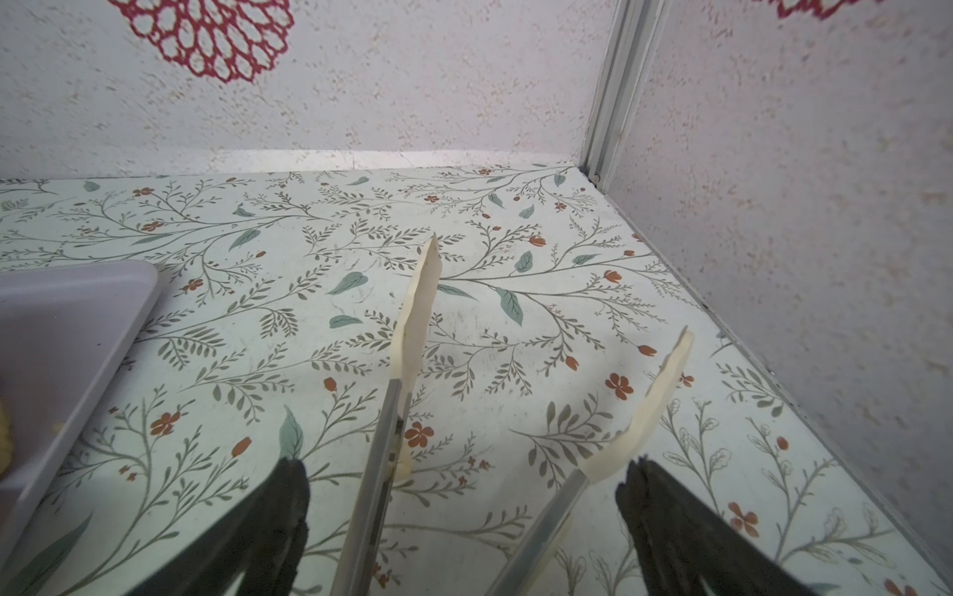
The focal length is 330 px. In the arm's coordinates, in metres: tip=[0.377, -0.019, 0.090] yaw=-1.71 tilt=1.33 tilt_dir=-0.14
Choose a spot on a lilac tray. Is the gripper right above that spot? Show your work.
Lilac tray: at (77, 309)
Where the gripper would land: (465, 559)
Offset right in the image ≈ -0.268 m
Offset up in the image ≈ 0.128 m
Image right, in the arm's axes = (cos(yaw), sin(yaw)) = (cos(-1.71), sin(-1.71)) = (-0.139, -0.990)
Image up, in the arm's axes = (-sin(yaw), cos(yaw)) = (0.990, -0.139)
Move = offset right · image right + offset up · image up = -0.268 · (-0.139, -0.990) + 0.128 · (0.990, -0.139) = (0.164, 0.248) m
Target = tip + move = (0.377, -0.019) + (0.164, 0.248) = (0.541, 0.229) m
Distance to move = √(0.164² + 0.248²) = 0.297 m
Lined up (within 0.02 m)? 0.297 ≥ 0.02, so no
